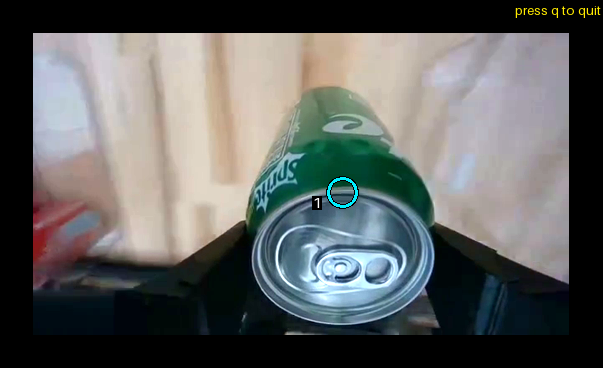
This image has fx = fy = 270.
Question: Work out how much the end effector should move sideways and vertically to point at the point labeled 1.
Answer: Adjust 0.1 cm right and 2.7 cm up.

